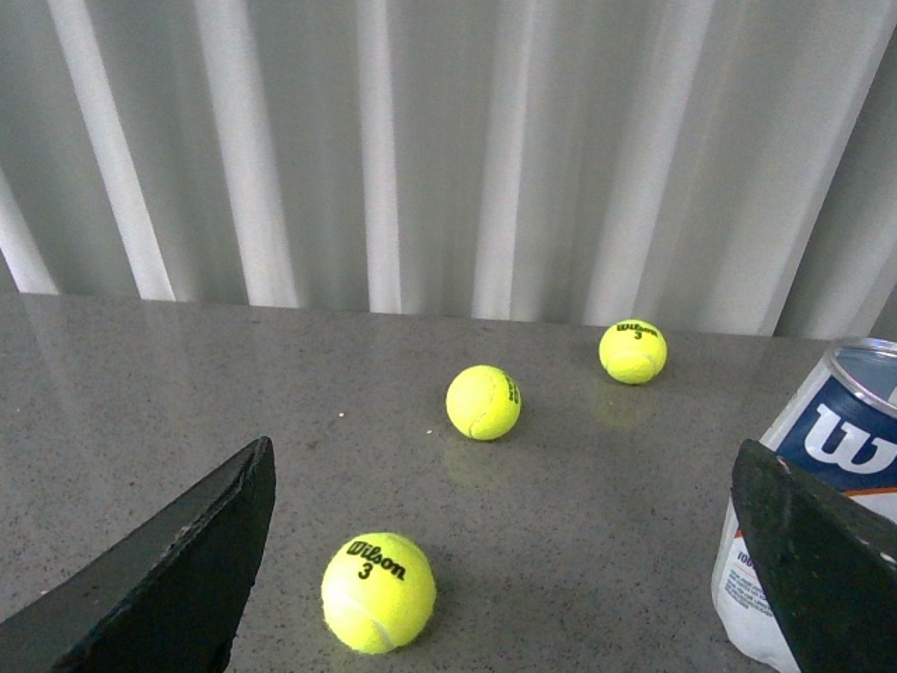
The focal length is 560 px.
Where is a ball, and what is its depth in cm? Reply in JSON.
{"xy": [379, 585], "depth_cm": 31.1}
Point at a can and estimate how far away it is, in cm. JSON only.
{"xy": [836, 428], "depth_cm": 26.1}
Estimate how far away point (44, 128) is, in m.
0.618
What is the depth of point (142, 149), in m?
0.595
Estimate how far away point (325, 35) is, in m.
0.559
